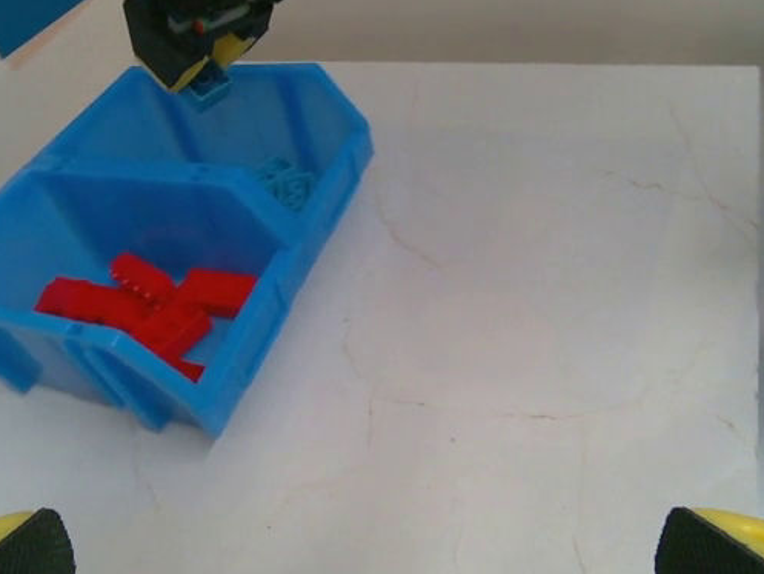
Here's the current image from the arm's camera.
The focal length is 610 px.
From the middle of the image, which direction, right or left, should a sideways sweep go so that it meets the blue bin seen at [151, 177] on its way to the border?
Answer:
left
To back away from the red lego seen at [222, 293], should the gripper move toward the right or left side of the image?
Answer:
right
